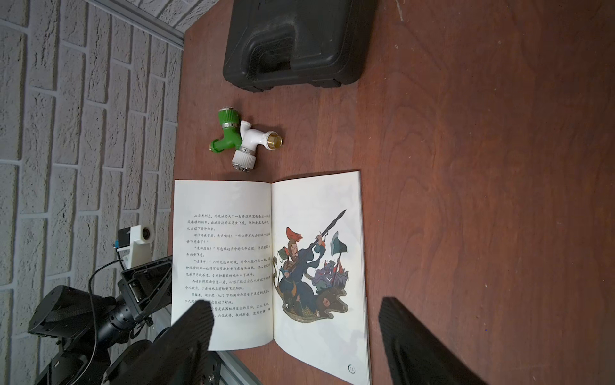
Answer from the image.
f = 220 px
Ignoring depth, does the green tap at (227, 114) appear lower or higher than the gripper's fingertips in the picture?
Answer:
higher
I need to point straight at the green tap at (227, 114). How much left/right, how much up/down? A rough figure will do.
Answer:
left: 0.14 m, up: 0.02 m
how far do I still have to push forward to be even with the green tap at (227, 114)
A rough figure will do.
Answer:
approximately 0.36 m
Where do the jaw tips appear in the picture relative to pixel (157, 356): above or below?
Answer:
above
